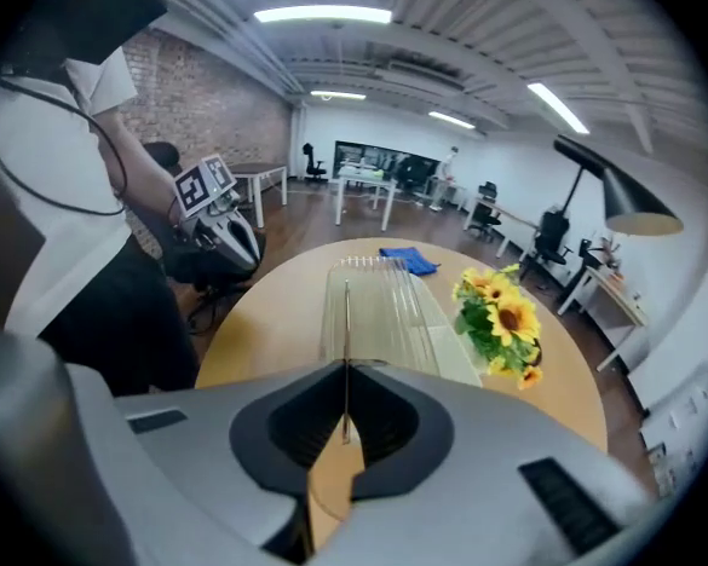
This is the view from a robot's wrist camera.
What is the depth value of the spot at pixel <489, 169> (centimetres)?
358.7cm
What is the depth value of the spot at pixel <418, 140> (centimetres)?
440.2cm
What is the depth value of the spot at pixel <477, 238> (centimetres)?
331.0cm
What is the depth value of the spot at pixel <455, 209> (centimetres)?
484.5cm
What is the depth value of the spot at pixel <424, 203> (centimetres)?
464.8cm
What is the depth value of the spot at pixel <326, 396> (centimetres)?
8.5cm
